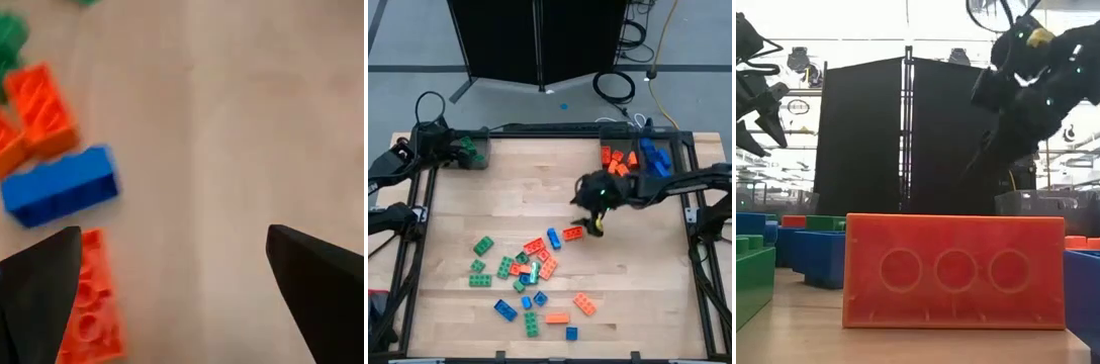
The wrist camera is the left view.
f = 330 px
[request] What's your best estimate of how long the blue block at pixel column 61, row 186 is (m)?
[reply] I make the blue block at pixel column 61, row 186 about 0.066 meters.
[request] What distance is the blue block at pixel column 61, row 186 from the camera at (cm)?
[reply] Somewhere near 18.6 centimeters.
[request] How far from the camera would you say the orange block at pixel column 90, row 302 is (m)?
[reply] Somewhere near 0.166 meters.
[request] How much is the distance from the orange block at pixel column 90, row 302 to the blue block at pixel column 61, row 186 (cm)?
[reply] 6.5 centimeters or so.
